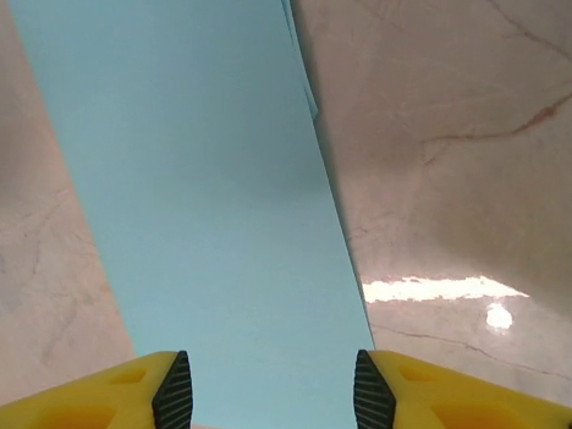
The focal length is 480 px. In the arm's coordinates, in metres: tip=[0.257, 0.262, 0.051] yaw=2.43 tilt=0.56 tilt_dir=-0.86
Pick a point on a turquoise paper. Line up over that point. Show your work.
Turquoise paper: at (146, 7)
Going straight down, the gripper lands at: (354, 278)
Offset right in the image ≈ -0.063 m
Offset up in the image ≈ 0.067 m
Image right, in the arm's axes = (cos(yaw), sin(yaw)) = (cos(2.43), sin(2.43)) = (-0.757, 0.653)
Image up, in the arm's axes = (-sin(yaw), cos(yaw)) = (-0.653, -0.757)
Move = offset right · image right + offset up · image up = -0.063 · (-0.757, 0.653) + 0.067 · (-0.653, -0.757) = (0.004, -0.092) m
Goal = tip + move = (0.257, 0.262) + (0.004, -0.092) = (0.261, 0.170) m
Distance to move = √(0.004² + (-0.092)²) = 0.092 m
Lined up before moving (within 0.02 m)? 0.092 ≥ 0.02, so no
